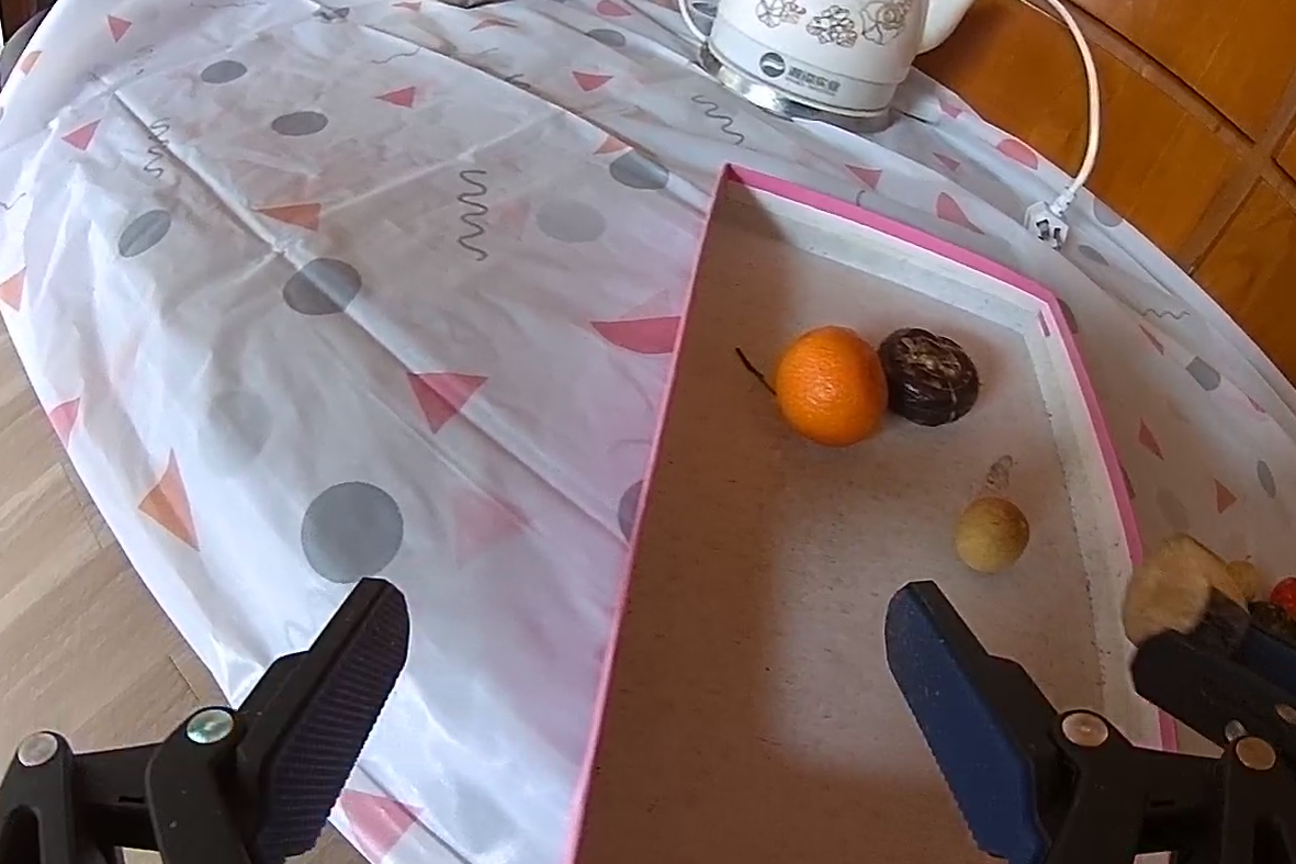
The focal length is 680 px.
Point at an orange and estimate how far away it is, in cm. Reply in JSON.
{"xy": [830, 383], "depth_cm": 20.9}
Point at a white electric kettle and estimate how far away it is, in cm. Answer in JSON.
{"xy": [830, 2], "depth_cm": 36.7}
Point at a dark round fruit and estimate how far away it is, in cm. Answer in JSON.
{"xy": [934, 383], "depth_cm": 23.8}
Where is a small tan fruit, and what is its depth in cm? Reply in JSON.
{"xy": [989, 533], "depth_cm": 19.9}
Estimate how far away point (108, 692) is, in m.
0.512
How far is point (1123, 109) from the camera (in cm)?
40.6
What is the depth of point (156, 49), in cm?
33.5
